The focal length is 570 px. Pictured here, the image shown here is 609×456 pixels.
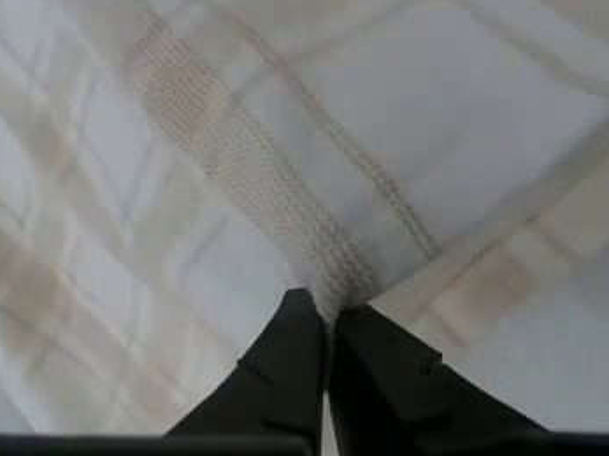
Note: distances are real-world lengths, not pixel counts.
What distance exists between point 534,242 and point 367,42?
0.066 metres

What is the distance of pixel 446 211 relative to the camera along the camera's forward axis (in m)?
0.140

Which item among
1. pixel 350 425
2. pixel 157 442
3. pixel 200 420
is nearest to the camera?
pixel 157 442

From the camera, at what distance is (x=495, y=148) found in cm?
14.2

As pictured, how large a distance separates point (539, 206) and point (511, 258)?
0.048 feet

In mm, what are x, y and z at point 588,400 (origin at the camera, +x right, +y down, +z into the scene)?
(76, 46, 155)

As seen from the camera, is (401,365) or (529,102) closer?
(401,365)

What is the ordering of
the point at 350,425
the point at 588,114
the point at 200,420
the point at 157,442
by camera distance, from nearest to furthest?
1. the point at 157,442
2. the point at 200,420
3. the point at 350,425
4. the point at 588,114

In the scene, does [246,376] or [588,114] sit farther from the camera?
[588,114]

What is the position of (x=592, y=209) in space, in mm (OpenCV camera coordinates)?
(69, -4, 139)

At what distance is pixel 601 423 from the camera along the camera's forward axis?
0.155m

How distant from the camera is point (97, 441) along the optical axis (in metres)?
0.035

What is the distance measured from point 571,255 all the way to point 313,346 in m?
0.090

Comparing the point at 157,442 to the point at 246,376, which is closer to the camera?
the point at 157,442

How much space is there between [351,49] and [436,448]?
11.6 centimetres

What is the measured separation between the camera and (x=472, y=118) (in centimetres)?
14.3

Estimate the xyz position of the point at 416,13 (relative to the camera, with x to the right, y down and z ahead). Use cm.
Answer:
(2.9, -5.6, 14.7)

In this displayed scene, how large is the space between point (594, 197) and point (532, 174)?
15 millimetres

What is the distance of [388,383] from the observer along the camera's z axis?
70 millimetres

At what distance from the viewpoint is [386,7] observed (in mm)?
149

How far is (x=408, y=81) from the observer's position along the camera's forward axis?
146mm

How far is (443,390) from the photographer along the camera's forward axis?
0.066 metres

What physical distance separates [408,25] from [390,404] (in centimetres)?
11.0
